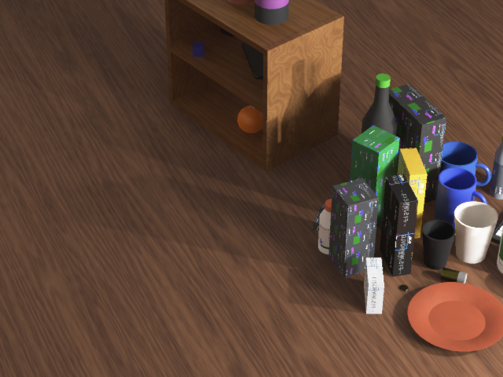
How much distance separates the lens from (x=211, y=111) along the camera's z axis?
3082 mm

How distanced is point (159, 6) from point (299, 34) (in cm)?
83.4

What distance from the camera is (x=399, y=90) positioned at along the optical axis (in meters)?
2.78

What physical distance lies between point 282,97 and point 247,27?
17.4 centimetres

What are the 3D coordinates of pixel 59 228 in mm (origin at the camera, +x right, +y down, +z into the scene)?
(-417, 88, 2757)

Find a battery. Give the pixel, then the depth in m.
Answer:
(453, 276), 2.607 m

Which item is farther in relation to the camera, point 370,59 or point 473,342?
point 370,59

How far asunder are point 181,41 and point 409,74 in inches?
23.85

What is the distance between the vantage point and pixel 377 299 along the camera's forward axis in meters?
2.53

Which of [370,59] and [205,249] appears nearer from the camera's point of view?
[205,249]

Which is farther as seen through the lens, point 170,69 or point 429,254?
point 170,69

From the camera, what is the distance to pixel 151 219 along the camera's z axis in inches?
109.56

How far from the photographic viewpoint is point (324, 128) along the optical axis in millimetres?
2986

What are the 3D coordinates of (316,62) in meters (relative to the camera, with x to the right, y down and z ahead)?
(0.145, -0.283, 2.845)

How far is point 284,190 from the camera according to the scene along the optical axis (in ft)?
9.40

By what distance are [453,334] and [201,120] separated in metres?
0.88

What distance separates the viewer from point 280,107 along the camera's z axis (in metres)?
2.84

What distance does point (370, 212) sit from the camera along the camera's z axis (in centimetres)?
255.3
